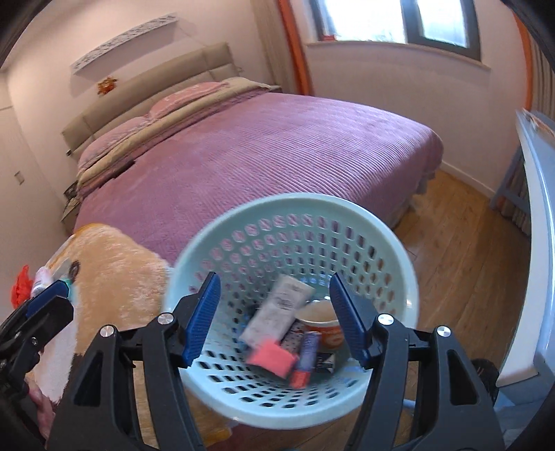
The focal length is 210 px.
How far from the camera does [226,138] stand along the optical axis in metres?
0.945

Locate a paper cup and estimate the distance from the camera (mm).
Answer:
[321,321], 288 mm

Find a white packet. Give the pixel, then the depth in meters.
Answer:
[278, 312], 0.309 meters

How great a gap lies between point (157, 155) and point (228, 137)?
500mm

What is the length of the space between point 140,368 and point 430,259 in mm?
1128

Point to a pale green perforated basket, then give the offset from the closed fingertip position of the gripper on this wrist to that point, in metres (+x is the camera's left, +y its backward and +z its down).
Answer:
(295, 208), offset (-0.023, -0.153, -0.059)

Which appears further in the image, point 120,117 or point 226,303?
point 120,117

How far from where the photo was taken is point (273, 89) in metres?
1.767

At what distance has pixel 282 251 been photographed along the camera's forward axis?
0.339m

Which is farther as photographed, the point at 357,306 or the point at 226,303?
the point at 226,303

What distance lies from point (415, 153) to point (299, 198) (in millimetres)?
685

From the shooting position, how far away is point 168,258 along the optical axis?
49.5 cm

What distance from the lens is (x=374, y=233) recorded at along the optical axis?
217 millimetres

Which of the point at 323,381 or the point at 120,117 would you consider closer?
the point at 323,381

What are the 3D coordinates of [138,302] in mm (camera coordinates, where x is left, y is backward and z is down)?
(164, -203, 91)

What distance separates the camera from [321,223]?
28.3cm

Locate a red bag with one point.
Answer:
(21, 284)

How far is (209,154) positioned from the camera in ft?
2.846

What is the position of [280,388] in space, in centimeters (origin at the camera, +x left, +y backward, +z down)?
(-0.4, -23.1, 22.2)

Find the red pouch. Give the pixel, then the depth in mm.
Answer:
(272, 357), 261 mm

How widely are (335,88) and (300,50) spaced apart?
557 mm

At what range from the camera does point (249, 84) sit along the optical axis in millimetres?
1508
